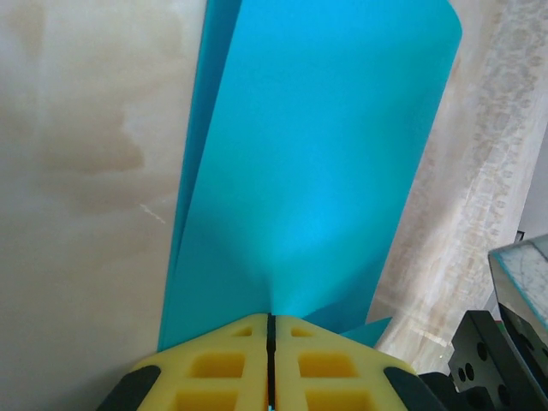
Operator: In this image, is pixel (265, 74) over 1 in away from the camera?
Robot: yes
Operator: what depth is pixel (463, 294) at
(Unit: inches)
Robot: 12.6 in
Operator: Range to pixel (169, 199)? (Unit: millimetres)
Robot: 62 mm
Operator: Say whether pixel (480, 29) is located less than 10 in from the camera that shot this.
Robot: yes
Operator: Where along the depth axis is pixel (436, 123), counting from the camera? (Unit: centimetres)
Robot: 15.0 cm
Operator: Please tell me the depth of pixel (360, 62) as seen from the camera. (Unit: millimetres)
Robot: 91 mm
